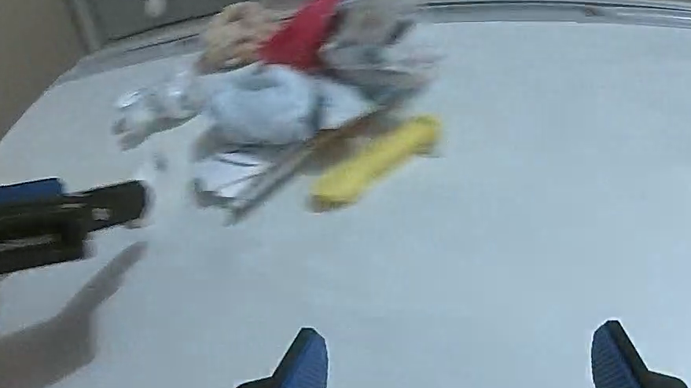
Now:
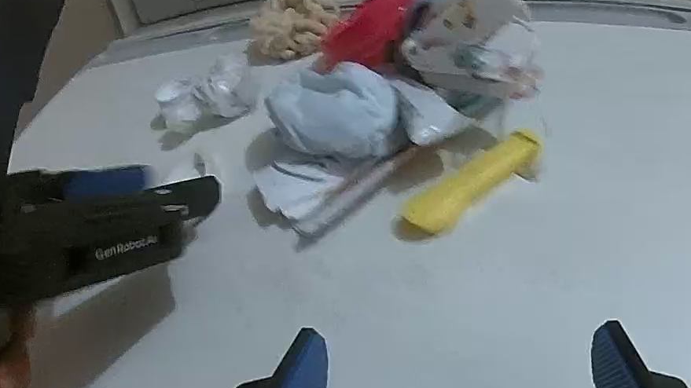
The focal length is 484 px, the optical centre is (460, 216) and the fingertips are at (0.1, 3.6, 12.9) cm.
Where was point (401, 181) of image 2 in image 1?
[317, 162]
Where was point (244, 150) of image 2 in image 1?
[188, 145]
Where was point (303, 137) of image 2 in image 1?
[234, 130]
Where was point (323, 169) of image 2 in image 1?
[252, 156]
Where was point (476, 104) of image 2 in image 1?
[384, 93]
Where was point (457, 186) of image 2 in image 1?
[363, 164]
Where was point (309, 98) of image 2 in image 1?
[239, 96]
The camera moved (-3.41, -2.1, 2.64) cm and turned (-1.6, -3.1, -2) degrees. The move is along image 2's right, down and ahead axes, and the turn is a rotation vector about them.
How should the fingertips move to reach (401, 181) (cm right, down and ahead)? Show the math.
Match in image 1: (317, 162)
Lens distortion: too large to triangulate
Depth by eye ≈ 23.3 cm
Right of the camera = (x − centre x) × depth / focal length = (401 − 460) × 23.3 / 484 = -2.8 cm
Down from the camera = (y − centre y) × depth / focal length = (181 − 216) × 23.3 / 484 = -1.7 cm
From the fingertips = (right, down, depth) − fingertips = (-2.8, -1.7, 23.3) − (0.1, 3.6, 12.9) = (-2.9, -5.3, 10.4) cm
Between the fingers? no
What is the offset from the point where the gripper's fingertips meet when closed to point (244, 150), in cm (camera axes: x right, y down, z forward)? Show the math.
Match in image 1: (188, 145)
Lens distortion: too large to triangulate
Depth by eye ≈ 26.6 cm
Right of the camera ≈ -12.9 cm
Down from the camera ≈ -3.9 cm
From the fingertips = (right, down, depth) − fingertips = (-12.9, -3.9, 26.6) − (0.1, 3.6, 12.9) = (-13.0, -7.5, 13.7) cm
Between the fingers? no
